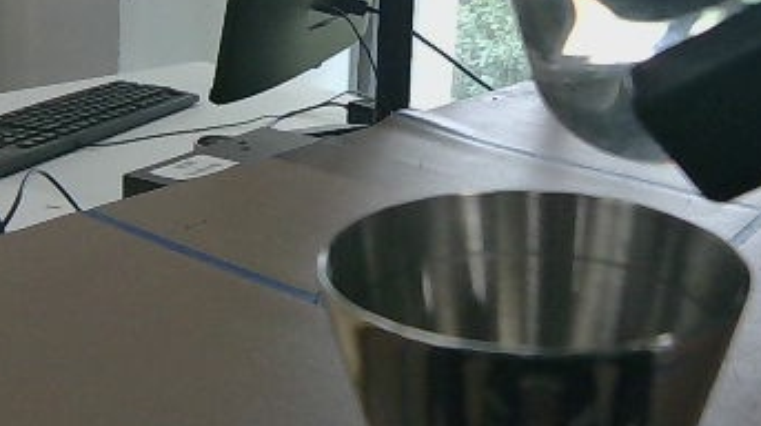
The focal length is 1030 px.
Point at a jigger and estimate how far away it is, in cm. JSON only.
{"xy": [557, 376], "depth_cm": 9.6}
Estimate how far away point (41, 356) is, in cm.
54.8
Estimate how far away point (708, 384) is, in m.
0.11
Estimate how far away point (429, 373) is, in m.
0.10
